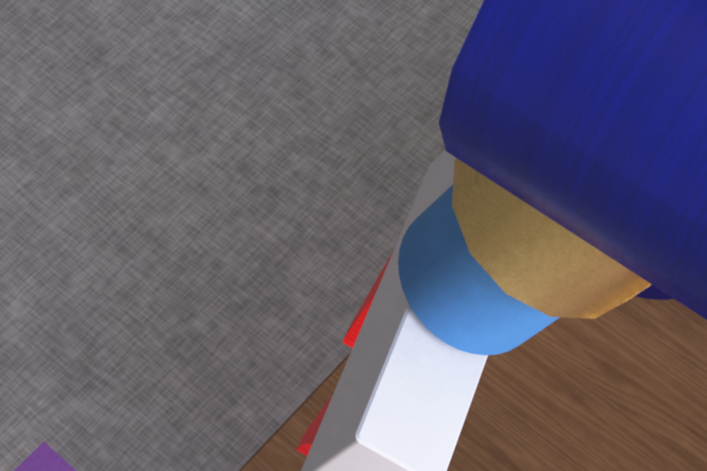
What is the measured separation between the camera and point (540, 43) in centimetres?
37.2

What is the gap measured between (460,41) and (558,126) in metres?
1.763

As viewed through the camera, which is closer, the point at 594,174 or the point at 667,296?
the point at 594,174

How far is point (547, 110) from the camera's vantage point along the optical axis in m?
0.376

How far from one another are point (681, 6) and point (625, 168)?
4.1cm

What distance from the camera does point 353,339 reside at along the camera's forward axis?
610mm

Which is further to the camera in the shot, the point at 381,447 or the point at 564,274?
the point at 381,447

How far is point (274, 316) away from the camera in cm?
192.1

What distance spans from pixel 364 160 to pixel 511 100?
1.650 m

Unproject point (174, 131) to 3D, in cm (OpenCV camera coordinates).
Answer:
(-24.3, -14.2, 205.7)

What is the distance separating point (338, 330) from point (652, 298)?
3.172 ft

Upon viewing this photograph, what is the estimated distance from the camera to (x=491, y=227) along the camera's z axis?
1.412ft

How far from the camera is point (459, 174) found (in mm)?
447

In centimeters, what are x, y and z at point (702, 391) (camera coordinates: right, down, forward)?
(21.8, 9.8, 94.3)

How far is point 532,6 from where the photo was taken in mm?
373

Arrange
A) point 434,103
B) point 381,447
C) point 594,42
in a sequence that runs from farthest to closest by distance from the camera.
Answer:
point 434,103 > point 381,447 > point 594,42

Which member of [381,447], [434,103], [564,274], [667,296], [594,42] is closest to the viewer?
[594,42]

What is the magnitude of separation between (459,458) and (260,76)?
124.0 cm

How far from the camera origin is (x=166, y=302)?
1.933m

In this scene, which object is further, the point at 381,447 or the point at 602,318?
the point at 602,318

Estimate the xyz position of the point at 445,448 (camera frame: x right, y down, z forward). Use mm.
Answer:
(29, 67, 476)

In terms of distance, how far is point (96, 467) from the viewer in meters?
1.829

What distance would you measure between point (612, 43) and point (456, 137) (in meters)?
0.055
